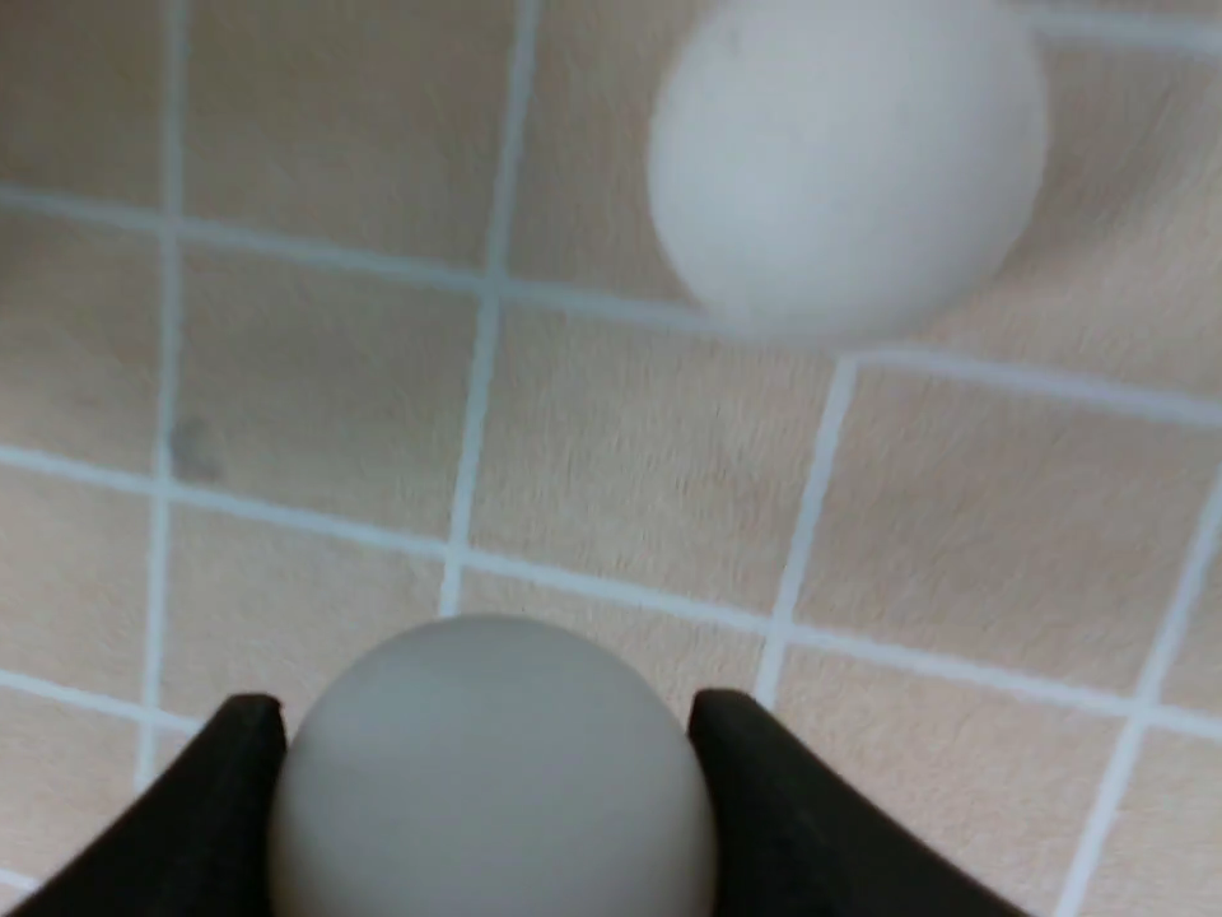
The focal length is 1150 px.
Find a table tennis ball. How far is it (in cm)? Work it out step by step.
Pixel: (847, 154)
Edge pixels: (648, 171), (1041, 171)
Size in pixels = 1041 − 648 = 393 px
Physical size ≈ 3.7 cm
Distance from the camera = focal length × physical size / size in pixels = 1150 × 3.7 / 393 = 10.8 cm
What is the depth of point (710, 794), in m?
0.103
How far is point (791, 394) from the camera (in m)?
0.152
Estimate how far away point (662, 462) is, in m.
0.159
